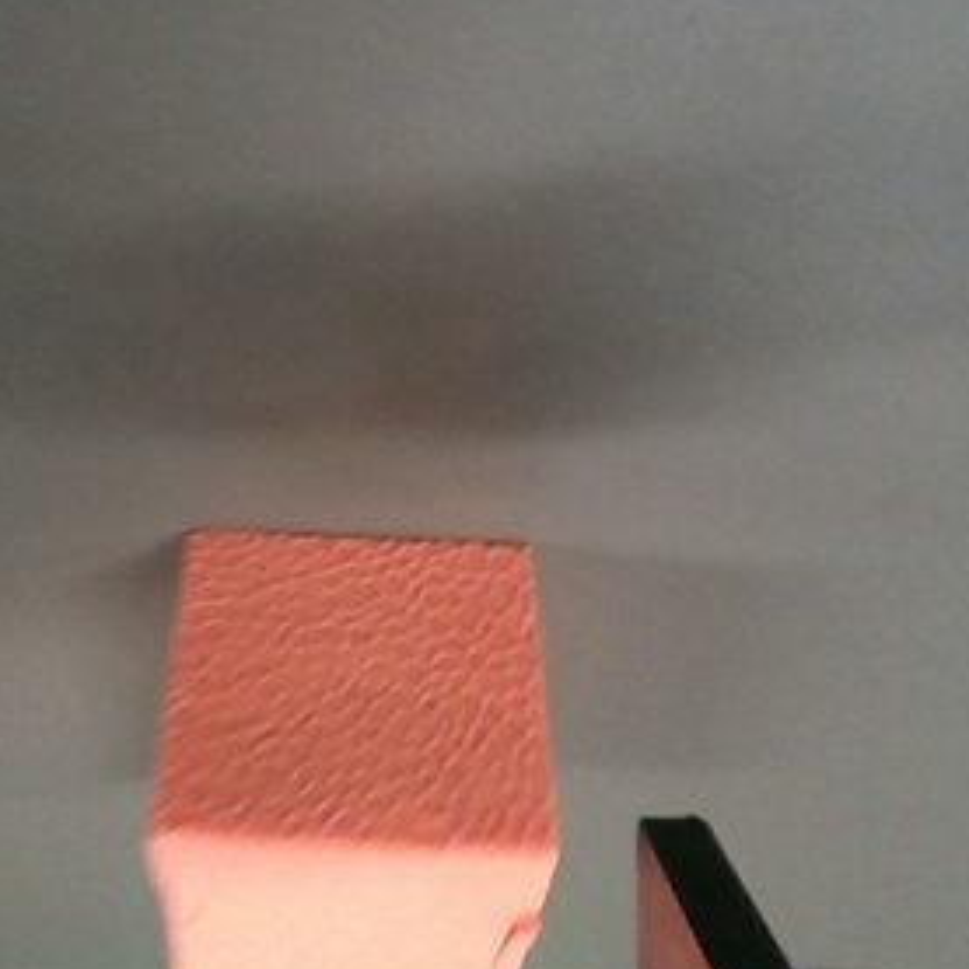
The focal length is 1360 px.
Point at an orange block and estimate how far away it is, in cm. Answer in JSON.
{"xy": [358, 844], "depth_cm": 20.7}
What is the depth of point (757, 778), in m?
0.292
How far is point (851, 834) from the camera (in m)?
0.304
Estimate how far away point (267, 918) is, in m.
0.218
